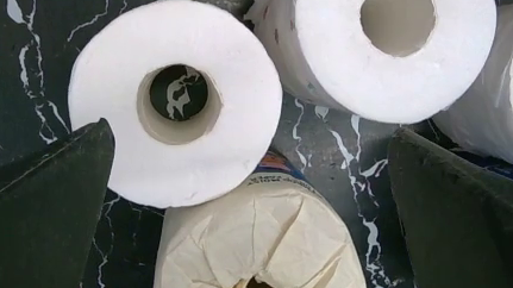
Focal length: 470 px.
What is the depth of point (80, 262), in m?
0.123
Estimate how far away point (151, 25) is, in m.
0.227
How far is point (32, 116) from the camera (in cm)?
31.5
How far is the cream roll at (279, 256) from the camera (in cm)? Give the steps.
True size ≈ 9.8 cm
Edge pixels: (157, 256), (356, 256)
Size in the image = 356 - 157 = 199 px
Distance from the camera = focal length · true size / size in the image = 470 · 9.8 / 199 = 23.1 cm
